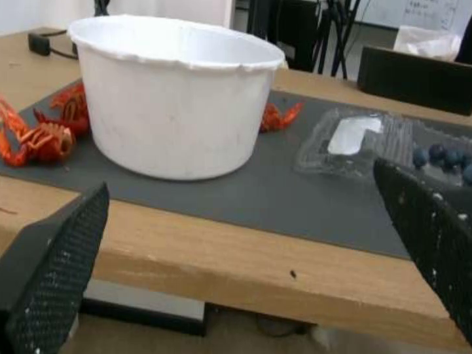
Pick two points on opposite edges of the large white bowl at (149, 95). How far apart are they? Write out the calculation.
Real size ≈ 17.3 cm
Endpoints: (84, 84), (261, 114)
Size in pixels = √((261 − 84)² + (114 − 84)²) = 180 px
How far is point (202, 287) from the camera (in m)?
0.226
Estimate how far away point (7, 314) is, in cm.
6.5
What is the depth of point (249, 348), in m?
1.100
